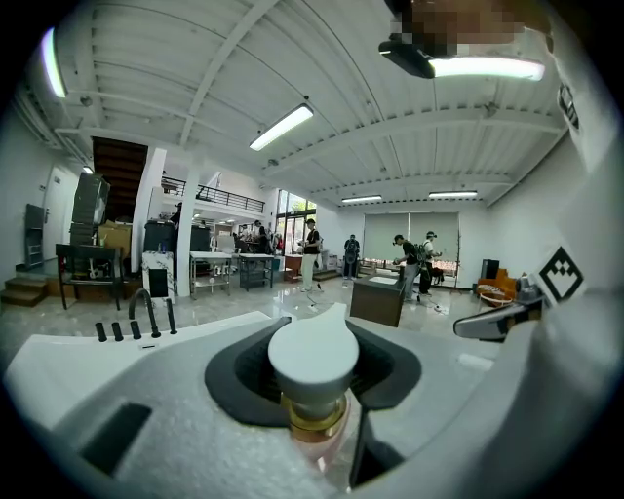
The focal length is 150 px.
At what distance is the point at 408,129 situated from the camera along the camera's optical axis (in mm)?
1426

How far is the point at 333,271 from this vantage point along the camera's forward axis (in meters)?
5.593

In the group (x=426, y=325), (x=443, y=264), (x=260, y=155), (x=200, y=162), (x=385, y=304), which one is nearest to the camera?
(x=385, y=304)

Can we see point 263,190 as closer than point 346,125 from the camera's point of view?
No

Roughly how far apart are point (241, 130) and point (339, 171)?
2.299m

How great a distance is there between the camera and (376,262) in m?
5.021

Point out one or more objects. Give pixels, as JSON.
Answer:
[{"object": "white cap", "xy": [314, 352]}, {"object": "dark taps", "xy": [136, 331]}, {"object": "gold collar", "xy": [314, 417]}, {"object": "bottle", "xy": [314, 375]}]

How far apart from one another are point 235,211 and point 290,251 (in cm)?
245.9

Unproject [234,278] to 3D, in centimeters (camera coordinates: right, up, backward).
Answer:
(-190.7, -80.8, -334.1)

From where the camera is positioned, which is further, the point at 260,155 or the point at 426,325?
the point at 260,155

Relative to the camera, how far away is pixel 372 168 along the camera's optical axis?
9.760ft

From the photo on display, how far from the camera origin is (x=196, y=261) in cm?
244.8

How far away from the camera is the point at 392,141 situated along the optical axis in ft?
6.585

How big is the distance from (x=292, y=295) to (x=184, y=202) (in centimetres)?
280.1

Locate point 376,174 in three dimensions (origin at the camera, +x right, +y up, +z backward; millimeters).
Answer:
(1588, 1735, -3242)

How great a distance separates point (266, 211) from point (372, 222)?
392.0cm

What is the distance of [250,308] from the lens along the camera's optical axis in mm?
2203

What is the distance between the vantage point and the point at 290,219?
18.054ft
